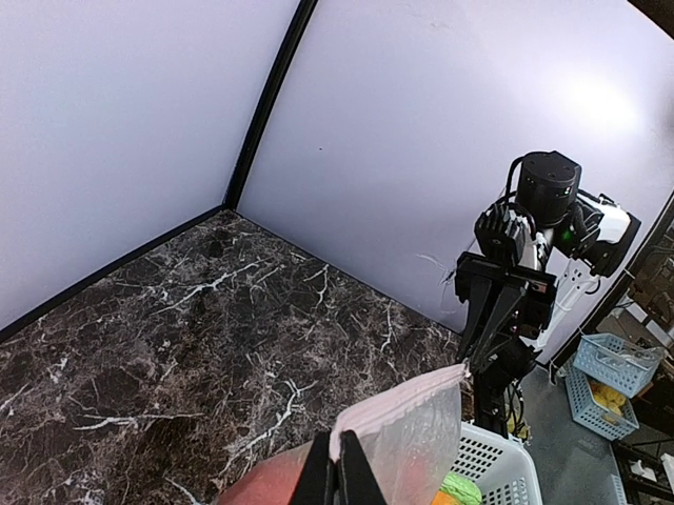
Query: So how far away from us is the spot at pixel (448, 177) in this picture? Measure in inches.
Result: 31
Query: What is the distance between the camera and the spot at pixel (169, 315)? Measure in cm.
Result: 53
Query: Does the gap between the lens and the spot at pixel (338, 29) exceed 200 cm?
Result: No
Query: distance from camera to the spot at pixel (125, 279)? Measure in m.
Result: 0.55
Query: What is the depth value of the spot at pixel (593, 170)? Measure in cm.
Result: 66
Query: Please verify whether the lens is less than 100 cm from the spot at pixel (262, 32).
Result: Yes
